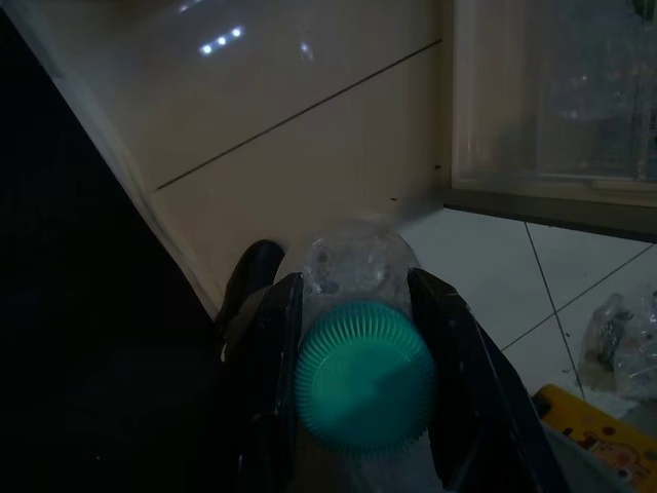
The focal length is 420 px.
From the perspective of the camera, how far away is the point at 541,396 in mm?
872

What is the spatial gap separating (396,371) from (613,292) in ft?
3.362

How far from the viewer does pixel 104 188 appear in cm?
61.9

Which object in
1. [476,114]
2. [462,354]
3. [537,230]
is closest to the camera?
[462,354]

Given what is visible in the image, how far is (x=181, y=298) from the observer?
2.196ft

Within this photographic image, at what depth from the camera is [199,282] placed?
2.192 ft

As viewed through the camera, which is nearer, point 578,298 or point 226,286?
point 226,286

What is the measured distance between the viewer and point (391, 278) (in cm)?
11.2

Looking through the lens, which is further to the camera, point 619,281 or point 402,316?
point 619,281

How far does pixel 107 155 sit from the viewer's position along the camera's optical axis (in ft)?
2.004

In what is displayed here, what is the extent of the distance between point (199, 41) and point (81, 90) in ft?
0.584

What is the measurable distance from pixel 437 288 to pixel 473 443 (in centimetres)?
3.5

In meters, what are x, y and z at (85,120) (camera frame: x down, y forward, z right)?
(-0.177, 0.596, -0.347)

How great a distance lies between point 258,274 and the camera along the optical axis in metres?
0.649

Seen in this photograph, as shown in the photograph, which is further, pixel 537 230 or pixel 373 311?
pixel 537 230

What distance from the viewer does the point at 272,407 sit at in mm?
68

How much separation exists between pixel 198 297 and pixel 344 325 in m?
0.636

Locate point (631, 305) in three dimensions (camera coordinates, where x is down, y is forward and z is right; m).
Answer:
(0.133, 0.900, 0.657)

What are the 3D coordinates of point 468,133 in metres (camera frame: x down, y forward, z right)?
(-0.174, 0.652, 0.218)

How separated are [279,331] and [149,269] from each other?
0.631 metres

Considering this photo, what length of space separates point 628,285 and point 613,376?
20.7 cm

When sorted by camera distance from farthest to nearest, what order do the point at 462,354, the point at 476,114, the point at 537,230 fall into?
the point at 537,230 → the point at 476,114 → the point at 462,354

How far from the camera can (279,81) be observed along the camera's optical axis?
64.0cm
